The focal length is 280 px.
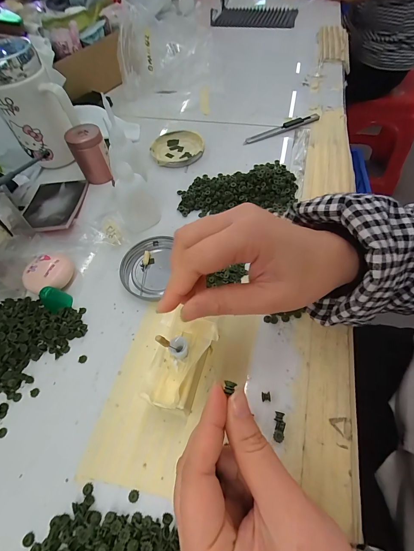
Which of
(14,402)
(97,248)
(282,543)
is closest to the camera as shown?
(282,543)

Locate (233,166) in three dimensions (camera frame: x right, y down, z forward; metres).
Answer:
(0.051, -0.209, 0.528)

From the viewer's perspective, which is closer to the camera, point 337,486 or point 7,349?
point 337,486

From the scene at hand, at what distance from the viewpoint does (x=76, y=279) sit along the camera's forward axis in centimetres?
30.7

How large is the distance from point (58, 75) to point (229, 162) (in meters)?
0.305

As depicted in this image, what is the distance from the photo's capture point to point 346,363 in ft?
0.789

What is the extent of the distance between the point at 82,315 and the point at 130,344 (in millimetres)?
61

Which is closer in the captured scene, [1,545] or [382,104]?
[1,545]

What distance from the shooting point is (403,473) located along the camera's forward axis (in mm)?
281

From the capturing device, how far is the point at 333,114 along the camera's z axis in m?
0.446

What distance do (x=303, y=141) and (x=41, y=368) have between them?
17.26 inches

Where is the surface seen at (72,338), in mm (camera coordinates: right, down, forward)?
(-129, 61, 270)

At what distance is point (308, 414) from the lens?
0.221 m

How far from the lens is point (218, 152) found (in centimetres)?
50.3

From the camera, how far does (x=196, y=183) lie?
37.6 cm

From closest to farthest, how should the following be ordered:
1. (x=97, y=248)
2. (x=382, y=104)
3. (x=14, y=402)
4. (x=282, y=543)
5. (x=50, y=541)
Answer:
(x=282, y=543), (x=50, y=541), (x=14, y=402), (x=97, y=248), (x=382, y=104)

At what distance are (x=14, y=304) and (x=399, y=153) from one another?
60.02 inches

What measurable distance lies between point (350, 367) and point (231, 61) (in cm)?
98.1

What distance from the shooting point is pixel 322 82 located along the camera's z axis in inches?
19.92

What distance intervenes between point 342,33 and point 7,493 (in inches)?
36.78

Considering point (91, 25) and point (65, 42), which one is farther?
point (91, 25)

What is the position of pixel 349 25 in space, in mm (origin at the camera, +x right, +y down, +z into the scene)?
(448, -789, 850)

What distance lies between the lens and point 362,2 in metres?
0.765
